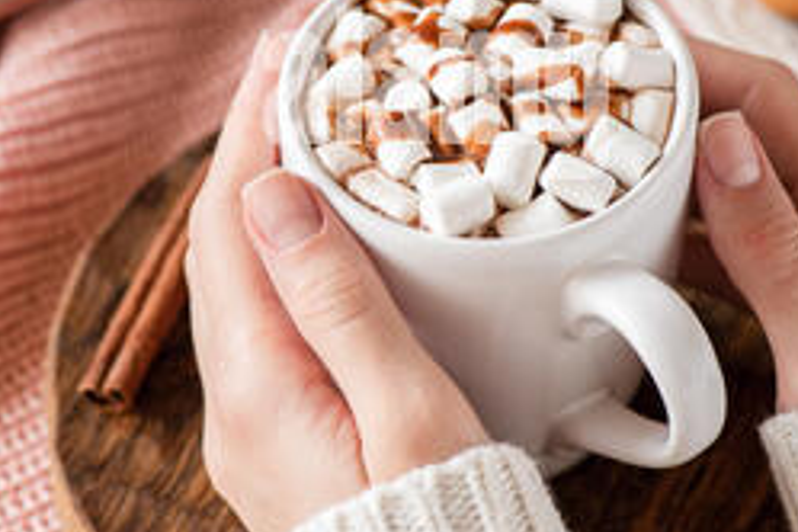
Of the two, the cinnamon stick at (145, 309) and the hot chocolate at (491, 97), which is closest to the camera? The hot chocolate.
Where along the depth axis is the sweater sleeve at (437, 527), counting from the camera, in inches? About 17.4 in.
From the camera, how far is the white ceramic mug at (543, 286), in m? About 0.434 m.
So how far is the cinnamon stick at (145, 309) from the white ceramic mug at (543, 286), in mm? About 146 mm.
